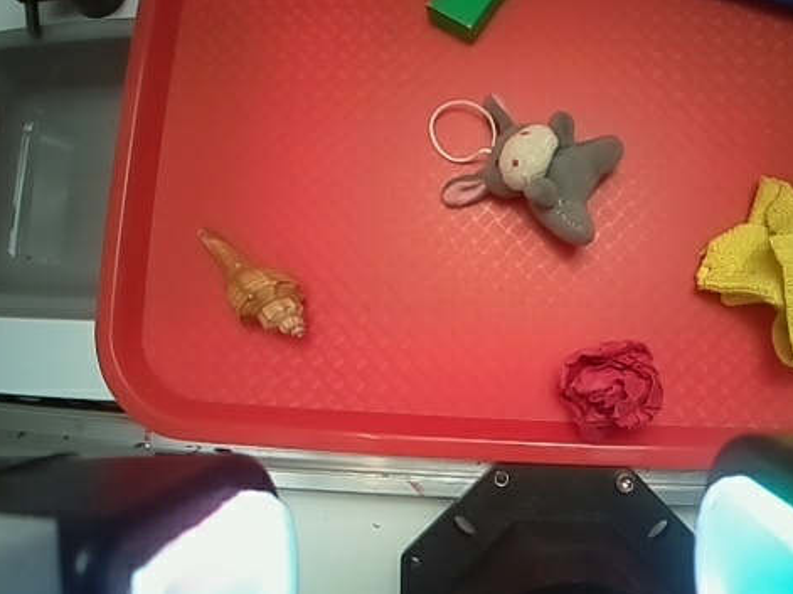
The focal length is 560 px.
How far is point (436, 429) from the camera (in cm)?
27.5
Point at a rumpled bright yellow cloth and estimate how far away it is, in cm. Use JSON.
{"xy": [785, 276], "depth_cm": 25.0}
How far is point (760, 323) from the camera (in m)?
0.290
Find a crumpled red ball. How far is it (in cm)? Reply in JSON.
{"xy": [612, 387], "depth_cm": 25.3}
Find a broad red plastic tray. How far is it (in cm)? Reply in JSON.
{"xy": [303, 367], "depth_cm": 28.6}
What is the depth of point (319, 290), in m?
0.290
